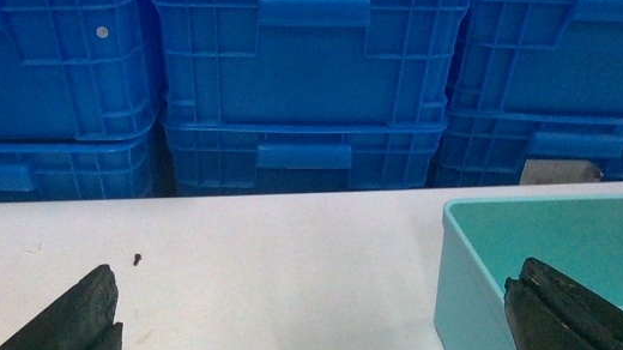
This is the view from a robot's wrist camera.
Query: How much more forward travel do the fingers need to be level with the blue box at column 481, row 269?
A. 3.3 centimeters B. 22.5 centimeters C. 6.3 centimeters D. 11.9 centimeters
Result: D.
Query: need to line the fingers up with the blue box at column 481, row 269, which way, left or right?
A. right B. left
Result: A.
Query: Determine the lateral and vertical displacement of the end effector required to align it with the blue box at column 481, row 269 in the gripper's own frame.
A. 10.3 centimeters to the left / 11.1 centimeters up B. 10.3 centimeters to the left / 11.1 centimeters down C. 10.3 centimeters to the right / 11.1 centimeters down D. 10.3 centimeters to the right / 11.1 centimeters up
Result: C.
